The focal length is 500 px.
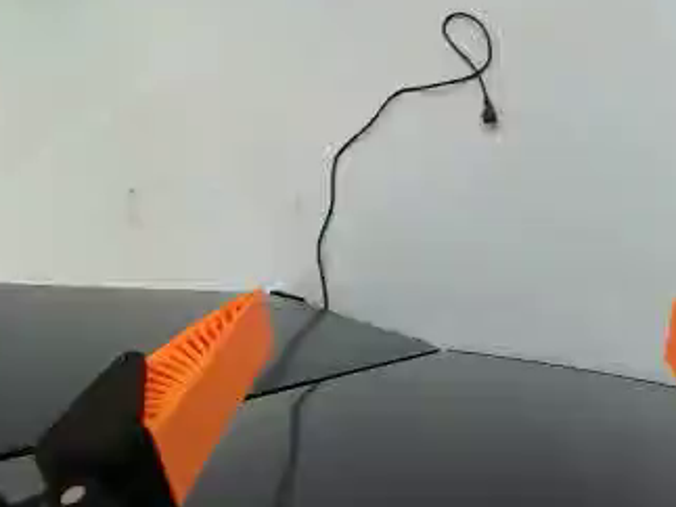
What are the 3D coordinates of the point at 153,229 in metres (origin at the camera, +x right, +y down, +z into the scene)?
(-0.433, -0.065, 1.375)

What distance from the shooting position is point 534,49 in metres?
0.913

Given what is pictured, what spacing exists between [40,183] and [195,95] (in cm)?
54.9

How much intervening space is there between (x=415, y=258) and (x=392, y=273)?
0.189ft

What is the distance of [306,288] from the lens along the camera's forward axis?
1.124 metres

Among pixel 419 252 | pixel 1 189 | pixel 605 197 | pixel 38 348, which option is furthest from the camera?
pixel 1 189

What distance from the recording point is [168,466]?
13.9 cm

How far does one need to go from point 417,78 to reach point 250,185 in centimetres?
46.4

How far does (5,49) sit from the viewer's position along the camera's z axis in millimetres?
1832

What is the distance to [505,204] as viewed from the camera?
91.3 cm

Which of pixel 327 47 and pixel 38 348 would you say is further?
pixel 327 47

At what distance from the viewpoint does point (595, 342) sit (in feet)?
2.625

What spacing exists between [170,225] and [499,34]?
0.897m

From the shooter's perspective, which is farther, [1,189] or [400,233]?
[1,189]

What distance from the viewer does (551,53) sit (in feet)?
2.931

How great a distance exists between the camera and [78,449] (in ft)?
0.418

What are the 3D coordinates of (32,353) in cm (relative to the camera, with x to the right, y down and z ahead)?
(-23.9, 7.7, 49.0)
